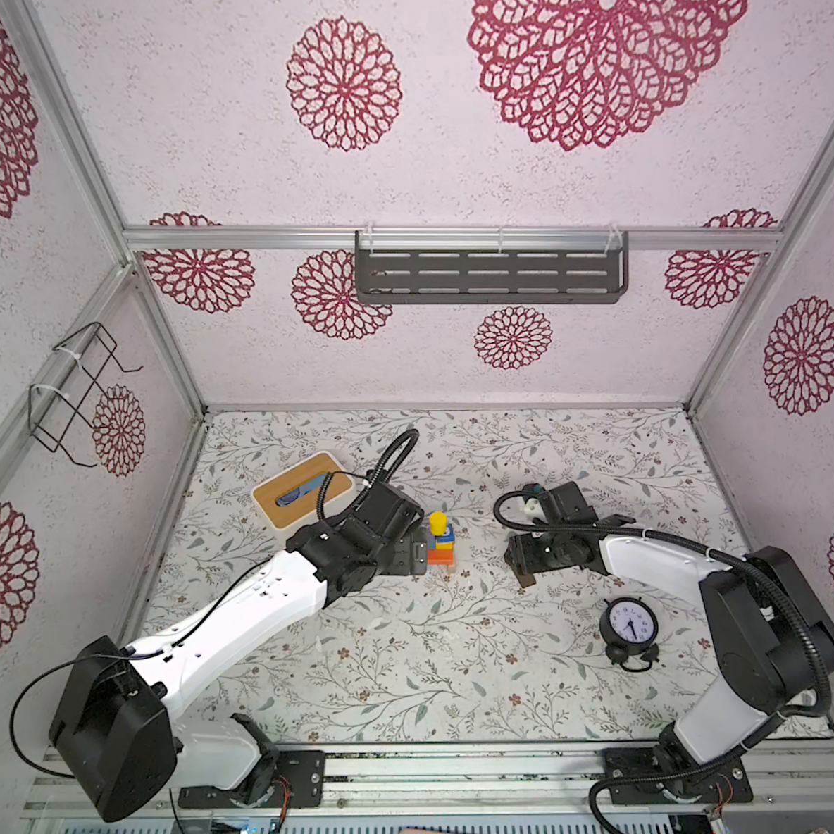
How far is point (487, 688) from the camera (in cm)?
83.8
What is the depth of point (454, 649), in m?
0.881
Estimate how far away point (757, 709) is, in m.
0.489
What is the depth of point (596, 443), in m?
1.179
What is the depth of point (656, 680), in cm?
84.7
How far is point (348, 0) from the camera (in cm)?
70.5
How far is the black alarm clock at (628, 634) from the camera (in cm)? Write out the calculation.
Edges: (601, 636), (656, 633)
Actual size ≈ 9.2 cm
Size in the image = √((656 − 601)² + (636 − 633)²) = 55 px
Focal length ≈ 520 px
Depth = focal length × actual size ÷ size in the image = 520 × 9.2 ÷ 55 = 87.0 cm
